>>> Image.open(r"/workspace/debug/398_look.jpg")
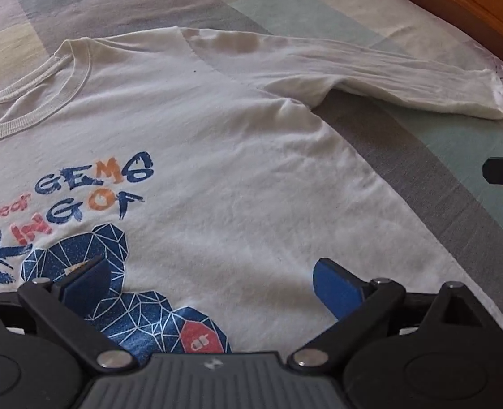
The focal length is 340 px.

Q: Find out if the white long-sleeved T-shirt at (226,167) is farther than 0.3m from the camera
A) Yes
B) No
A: B
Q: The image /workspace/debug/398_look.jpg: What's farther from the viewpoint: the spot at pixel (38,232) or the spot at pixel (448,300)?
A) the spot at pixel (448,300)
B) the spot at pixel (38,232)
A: B
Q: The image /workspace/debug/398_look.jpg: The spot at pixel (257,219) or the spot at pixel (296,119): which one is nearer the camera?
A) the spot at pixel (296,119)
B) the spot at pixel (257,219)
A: B
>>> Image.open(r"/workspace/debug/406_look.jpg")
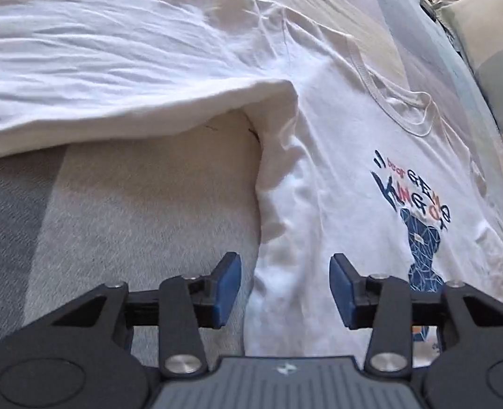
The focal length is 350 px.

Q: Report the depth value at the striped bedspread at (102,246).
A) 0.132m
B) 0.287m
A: A
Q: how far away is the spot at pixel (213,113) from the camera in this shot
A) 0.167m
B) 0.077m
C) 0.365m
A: A
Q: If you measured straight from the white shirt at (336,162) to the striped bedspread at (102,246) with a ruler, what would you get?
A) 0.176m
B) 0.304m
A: A
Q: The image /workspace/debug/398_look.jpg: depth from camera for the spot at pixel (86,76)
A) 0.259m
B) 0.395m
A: A
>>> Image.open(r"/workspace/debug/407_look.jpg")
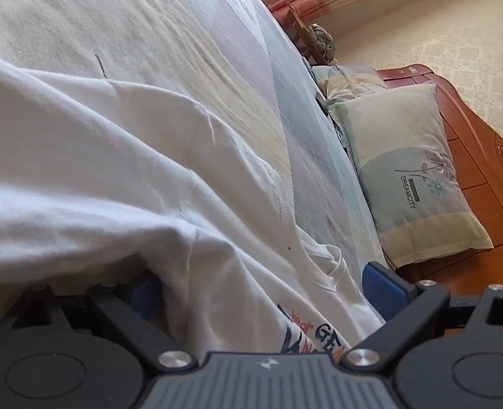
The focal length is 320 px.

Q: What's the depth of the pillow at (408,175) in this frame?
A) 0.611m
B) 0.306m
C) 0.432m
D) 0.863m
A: D
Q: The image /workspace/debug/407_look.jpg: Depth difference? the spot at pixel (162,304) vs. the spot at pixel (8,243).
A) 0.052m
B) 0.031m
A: A
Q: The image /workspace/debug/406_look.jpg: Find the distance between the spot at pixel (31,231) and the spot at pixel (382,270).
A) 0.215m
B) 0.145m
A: A
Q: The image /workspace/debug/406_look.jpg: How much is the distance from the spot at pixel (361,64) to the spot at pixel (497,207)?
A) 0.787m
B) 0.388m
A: B
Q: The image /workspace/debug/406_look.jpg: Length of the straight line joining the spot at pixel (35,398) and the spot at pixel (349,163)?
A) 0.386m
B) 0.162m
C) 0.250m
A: C
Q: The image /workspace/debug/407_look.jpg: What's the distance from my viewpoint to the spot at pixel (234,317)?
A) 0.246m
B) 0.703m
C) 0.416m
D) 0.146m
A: D
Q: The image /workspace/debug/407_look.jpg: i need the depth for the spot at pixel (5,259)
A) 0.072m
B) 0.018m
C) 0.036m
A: A
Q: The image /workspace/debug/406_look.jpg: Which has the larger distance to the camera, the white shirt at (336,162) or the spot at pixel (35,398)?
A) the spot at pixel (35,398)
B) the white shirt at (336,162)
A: B
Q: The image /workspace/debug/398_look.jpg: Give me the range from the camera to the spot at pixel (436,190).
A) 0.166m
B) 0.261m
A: B
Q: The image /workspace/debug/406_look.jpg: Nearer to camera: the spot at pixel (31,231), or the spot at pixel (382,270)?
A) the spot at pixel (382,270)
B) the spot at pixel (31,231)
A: B
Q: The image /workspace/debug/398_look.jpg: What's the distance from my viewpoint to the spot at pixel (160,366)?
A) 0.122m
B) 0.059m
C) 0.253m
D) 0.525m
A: B
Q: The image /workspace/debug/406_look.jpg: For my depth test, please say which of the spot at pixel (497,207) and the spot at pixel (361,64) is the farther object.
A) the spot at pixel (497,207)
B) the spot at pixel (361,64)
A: A
